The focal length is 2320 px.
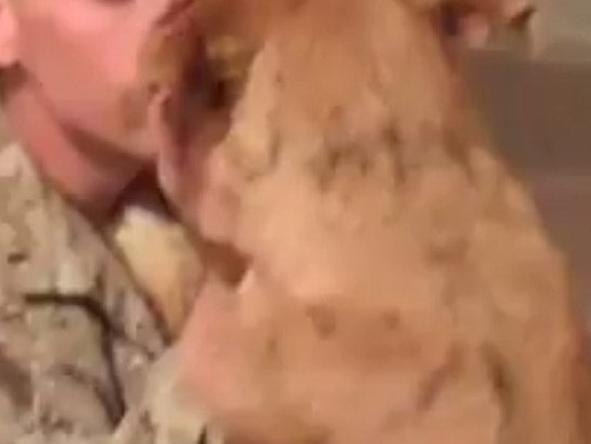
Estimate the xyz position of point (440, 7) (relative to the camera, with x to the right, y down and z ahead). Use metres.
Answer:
(0.08, -0.12, 1.31)

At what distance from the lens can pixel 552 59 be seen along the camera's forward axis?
528 centimetres

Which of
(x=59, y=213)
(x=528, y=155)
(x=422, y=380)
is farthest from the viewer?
(x=528, y=155)

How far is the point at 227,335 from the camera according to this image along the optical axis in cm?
126

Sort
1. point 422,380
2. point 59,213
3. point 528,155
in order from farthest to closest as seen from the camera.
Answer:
point 528,155 > point 59,213 > point 422,380

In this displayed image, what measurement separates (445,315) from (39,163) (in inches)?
14.0

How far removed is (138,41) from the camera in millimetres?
1378

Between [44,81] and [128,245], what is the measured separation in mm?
122

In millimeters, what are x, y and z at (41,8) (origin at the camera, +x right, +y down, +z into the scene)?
(-157, -132, 1424)

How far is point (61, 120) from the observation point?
1.46 m

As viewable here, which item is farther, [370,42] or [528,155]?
[528,155]

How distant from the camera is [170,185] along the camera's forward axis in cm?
131

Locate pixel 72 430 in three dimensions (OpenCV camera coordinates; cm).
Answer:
(-14, 13, 143)

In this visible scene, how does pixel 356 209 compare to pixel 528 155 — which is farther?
pixel 528 155

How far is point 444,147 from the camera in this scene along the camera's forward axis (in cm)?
127

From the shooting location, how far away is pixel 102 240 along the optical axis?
149 centimetres

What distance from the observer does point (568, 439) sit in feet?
4.15

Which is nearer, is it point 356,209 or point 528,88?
point 356,209

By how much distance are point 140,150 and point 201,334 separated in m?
0.18

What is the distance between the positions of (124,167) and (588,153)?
3.01 metres

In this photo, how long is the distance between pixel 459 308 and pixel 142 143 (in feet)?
0.82

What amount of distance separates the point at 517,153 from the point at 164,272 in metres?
2.90

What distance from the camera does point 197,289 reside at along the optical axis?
1464 mm
